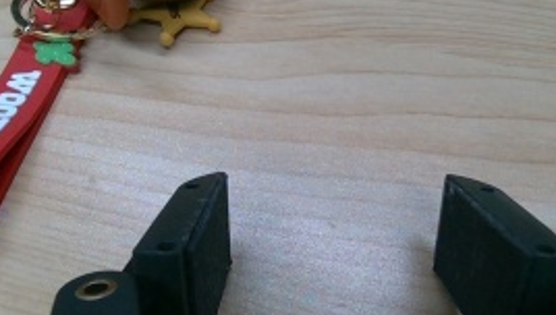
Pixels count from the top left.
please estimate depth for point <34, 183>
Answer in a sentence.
The depth is 12.2 centimeters.
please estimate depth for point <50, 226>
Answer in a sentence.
The depth is 11.5 centimeters.
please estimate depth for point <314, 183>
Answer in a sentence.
The depth is 12.1 centimeters.
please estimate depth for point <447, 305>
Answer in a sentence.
The depth is 10.2 centimeters.
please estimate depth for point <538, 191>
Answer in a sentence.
The depth is 11.8 centimeters.
